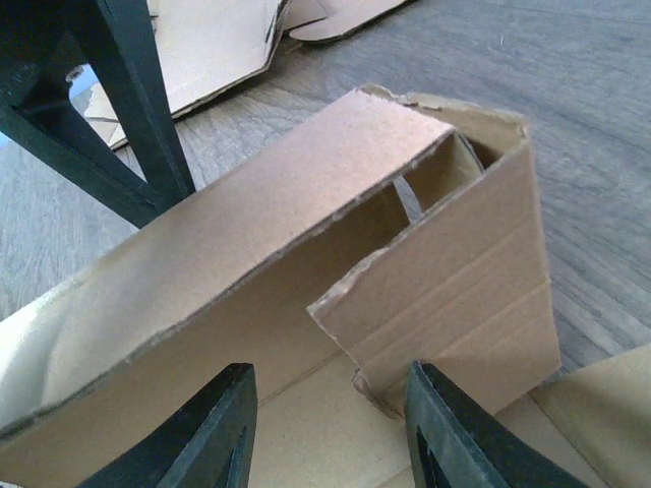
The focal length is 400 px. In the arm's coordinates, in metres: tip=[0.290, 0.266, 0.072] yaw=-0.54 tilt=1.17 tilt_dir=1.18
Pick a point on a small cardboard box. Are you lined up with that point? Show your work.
Small cardboard box: pixel (306, 228)
Spot straight below the gripper: (386, 445)
Gap right in the picture ≈ 0.011 m (as if seen from straight overhead; perspective puts the point's pixel left of the landing spot)
Gap up in the picture ≈ 0.013 m
Picture right, in the arm's axes = (cos(yaw), sin(yaw)) = (cos(-0.54), sin(-0.54)) = (0.858, -0.514)
Picture up, in the arm's axes = (-sin(yaw), cos(yaw)) = (0.514, 0.858)
Move = gap right · picture right + gap up · picture up = 0.011 · (0.858, -0.514) + 0.013 · (0.514, 0.858) = (0.016, 0.005) m
New position = tip + move = (0.290, 0.266) + (0.016, 0.005) = (0.306, 0.271) m
Distance to move = √(0.016² + 0.005²) = 0.017 m
Lined up (within 0.02 m)? 0.017 < 0.02, so yes
